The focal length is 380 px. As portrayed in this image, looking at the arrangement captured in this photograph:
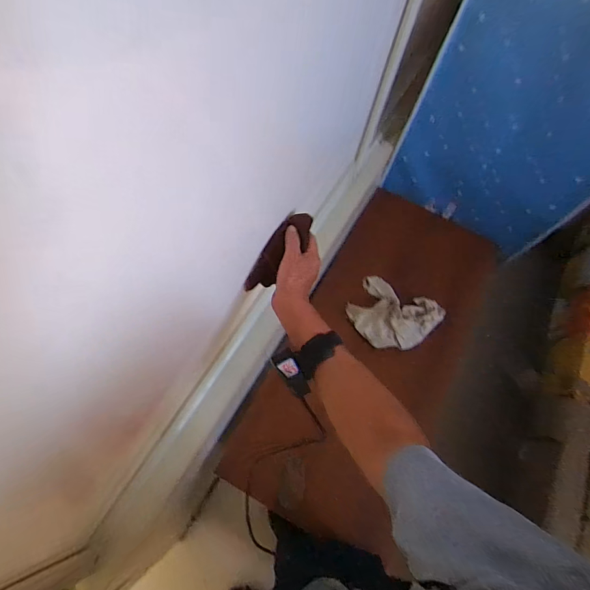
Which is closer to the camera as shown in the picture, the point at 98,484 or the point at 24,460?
the point at 24,460

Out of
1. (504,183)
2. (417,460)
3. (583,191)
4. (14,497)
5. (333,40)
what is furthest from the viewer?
(504,183)

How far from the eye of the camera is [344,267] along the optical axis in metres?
0.988

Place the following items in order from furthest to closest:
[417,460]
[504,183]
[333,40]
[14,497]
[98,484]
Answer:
[504,183]
[333,40]
[98,484]
[14,497]
[417,460]

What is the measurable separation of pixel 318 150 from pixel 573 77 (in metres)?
0.452

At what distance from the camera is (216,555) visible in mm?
1268

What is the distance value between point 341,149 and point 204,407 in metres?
0.580

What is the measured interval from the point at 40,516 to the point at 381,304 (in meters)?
0.764

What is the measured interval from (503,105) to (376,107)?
264 mm

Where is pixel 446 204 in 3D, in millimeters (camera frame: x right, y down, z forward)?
(425, -255, 1059)

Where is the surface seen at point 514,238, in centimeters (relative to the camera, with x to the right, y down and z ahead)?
(58.5, -15.0, 100.9)

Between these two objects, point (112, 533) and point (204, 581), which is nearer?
point (112, 533)

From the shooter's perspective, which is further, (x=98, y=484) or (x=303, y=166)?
(x=303, y=166)

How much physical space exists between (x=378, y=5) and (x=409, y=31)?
0.090 metres

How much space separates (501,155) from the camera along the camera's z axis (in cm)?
83.8

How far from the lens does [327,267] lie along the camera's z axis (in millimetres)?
998

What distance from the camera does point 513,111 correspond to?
765 mm

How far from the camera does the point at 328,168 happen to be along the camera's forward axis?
795 mm

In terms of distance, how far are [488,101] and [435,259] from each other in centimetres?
56.0

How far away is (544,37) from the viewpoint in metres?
0.659

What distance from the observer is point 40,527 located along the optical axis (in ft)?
1.645

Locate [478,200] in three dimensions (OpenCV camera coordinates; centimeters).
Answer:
(46.9, -24.1, 96.7)

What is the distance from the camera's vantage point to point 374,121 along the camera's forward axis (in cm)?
80.9
